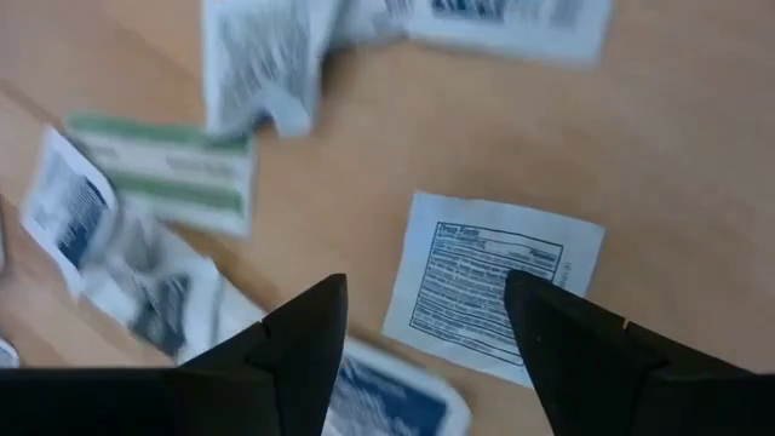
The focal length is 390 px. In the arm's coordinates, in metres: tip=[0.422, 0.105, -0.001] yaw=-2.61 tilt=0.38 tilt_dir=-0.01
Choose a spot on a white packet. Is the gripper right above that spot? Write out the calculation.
White packet: pixel (492, 288)
Where the gripper would land: (430, 281)
Gap right in the picture ≈ 0.017 m
Gap up in the picture ≈ 0.000 m
Picture right, in the arm's axes = (cos(yaw), sin(yaw)) = (cos(-2.61), sin(-2.61)) = (-0.862, -0.507)
Picture up, in the arm's axes = (-sin(yaw), cos(yaw)) = (0.507, -0.862)
Move = gap right × picture right + gap up × picture up = 0.017 × (-0.862, -0.507) + 0.000 × (0.507, -0.862) = (-0.015, -0.009) m
Target = tip + move = (0.422, 0.105) + (-0.015, -0.009) = (0.407, 0.096) m
Distance to move = √((-0.015)² + (-0.009)²) = 0.017 m
Lined up (within 0.02 m)? 0.017 < 0.02, so yes
